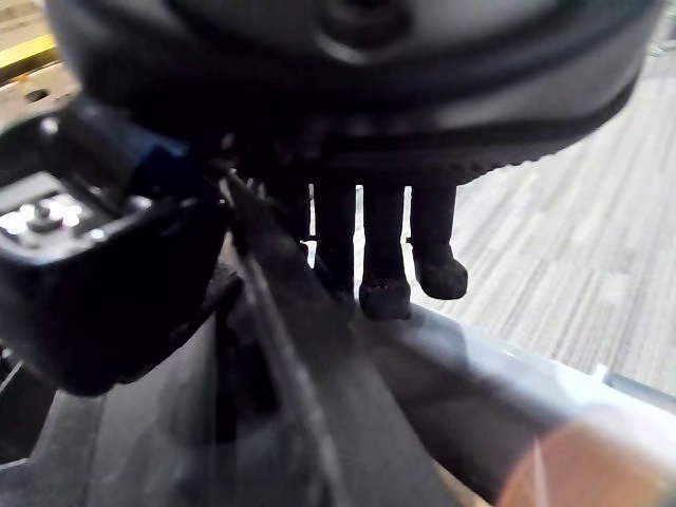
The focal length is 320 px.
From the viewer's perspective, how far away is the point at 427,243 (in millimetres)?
111

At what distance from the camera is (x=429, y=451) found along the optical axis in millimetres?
88

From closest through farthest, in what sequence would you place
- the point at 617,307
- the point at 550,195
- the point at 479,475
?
the point at 479,475
the point at 617,307
the point at 550,195

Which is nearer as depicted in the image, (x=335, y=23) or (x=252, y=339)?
(x=335, y=23)

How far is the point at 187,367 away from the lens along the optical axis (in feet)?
0.22

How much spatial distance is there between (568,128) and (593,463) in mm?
77

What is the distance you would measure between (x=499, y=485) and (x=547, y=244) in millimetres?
791

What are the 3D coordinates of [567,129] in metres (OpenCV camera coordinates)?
(0.043, -0.026, 0.062)

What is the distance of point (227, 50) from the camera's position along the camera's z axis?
4.4 cm

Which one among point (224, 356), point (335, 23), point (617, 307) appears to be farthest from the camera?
point (617, 307)

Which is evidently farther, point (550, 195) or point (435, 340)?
point (550, 195)

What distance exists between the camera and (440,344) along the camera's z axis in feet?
0.33

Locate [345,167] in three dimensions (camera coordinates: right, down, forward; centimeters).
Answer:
(0.0, -1.9, 6.3)

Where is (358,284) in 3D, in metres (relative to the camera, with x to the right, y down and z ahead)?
(0.004, 0.008, 0.108)

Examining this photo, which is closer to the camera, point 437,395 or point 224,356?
point 224,356

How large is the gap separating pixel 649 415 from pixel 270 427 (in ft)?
0.33

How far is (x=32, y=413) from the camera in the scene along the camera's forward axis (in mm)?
109

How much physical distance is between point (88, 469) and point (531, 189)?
1022 mm

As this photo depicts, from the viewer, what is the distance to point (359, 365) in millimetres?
55

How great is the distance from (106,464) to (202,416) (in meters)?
0.04

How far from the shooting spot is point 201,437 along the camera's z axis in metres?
0.07

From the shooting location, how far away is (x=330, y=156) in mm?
61

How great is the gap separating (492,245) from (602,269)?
225mm
